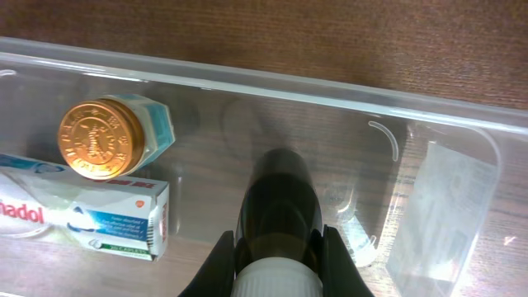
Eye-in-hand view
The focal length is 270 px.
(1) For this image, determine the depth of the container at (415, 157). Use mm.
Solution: 172
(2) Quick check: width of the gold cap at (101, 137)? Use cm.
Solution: 4.0
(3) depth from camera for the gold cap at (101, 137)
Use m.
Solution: 0.126
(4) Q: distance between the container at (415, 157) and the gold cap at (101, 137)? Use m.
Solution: 0.181
